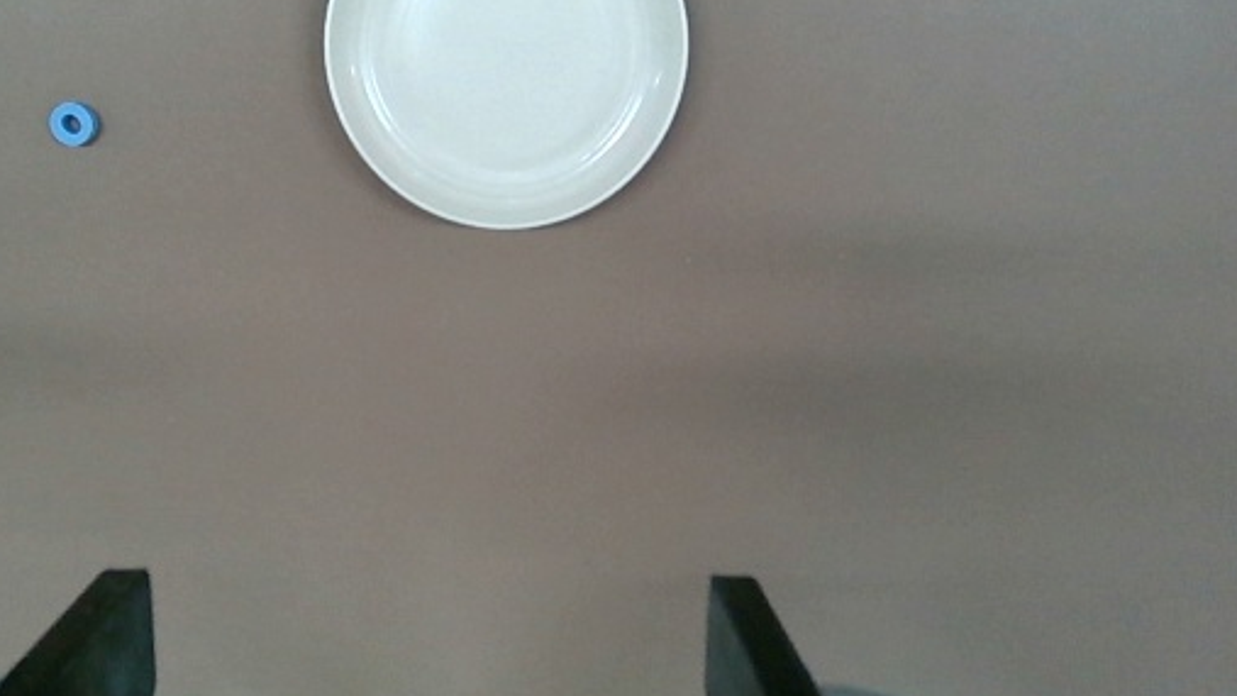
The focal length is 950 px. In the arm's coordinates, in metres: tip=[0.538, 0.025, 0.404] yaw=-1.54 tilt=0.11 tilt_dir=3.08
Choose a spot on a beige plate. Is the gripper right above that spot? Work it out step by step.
Beige plate: at (508, 40)
Going straight down, the gripper lands at: (482, 203)
Error right in the picture ≈ 0.016 m
Error up in the picture ≈ 0.092 m
Picture right, in the arm's axes = (cos(yaw), sin(yaw)) = (cos(-1.54), sin(-1.54)) = (0.031, -1.000)
Picture up, in the arm's axes = (-sin(yaw), cos(yaw)) = (1.000, 0.031)
Move = error right × picture right + error up × picture up = 0.016 × (0.031, -1.000) + 0.092 × (1.000, 0.031) = (0.092, -0.013) m
Target = tip + move = (0.538, 0.025) + (0.092, -0.013) = (0.630, 0.012) m
Distance to move = √(0.092² + (-0.013)²) = 0.093 m
Lined up (within 0.02 m)? 0.093 ≥ 0.02, so no
